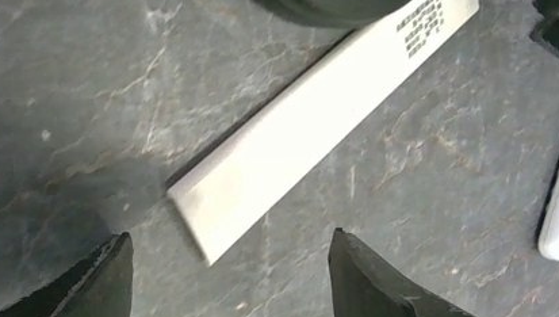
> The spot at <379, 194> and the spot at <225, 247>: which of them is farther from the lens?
The more distant is the spot at <379, 194>.
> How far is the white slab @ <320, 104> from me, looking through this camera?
Its depth is about 18.7 cm.
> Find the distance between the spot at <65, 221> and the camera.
The camera is 13.6 cm from the spot at <65, 221>.
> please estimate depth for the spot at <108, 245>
That's 13.0 cm.
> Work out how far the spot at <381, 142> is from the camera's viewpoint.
Roughly 22.1 cm from the viewpoint.
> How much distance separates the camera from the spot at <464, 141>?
I'd say 26.7 cm.
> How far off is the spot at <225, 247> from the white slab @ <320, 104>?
Roughly 5.4 cm.
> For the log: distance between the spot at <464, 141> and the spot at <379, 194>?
Approximately 6.3 cm.
